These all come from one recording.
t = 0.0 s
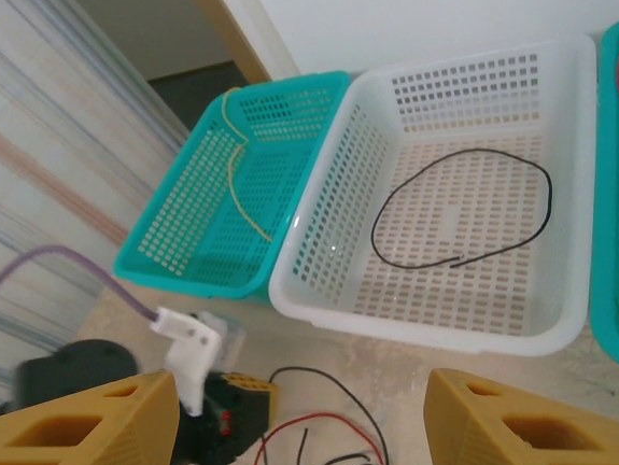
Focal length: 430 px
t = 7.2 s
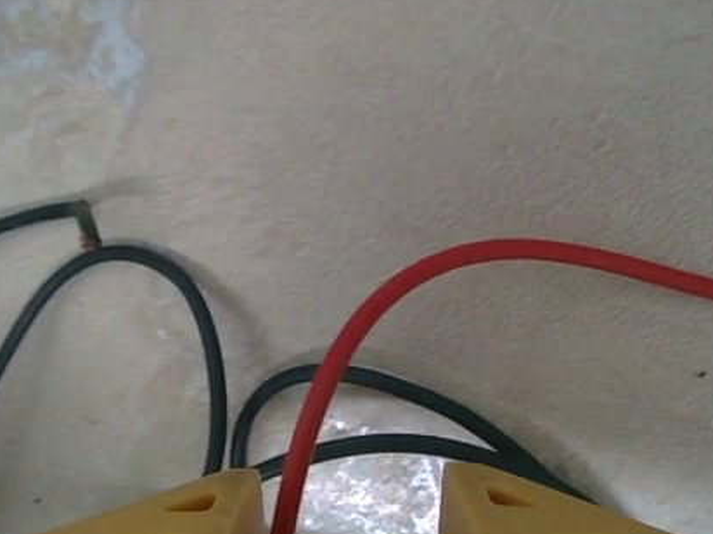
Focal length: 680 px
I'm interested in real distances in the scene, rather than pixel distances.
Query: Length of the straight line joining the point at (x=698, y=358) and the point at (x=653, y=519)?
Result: approximately 2.8 cm
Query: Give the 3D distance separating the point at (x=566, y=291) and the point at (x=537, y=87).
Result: approximately 3.4 cm
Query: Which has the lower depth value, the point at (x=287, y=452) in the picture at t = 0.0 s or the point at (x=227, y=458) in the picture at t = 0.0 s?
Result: the point at (x=227, y=458) in the picture at t = 0.0 s
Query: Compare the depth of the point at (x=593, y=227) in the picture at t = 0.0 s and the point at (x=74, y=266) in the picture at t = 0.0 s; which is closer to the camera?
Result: the point at (x=593, y=227) in the picture at t = 0.0 s
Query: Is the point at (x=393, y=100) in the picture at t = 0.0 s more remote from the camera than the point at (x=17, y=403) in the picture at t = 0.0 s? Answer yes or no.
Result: yes
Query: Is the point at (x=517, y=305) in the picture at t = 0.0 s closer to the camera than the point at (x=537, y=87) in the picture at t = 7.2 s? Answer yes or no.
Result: no
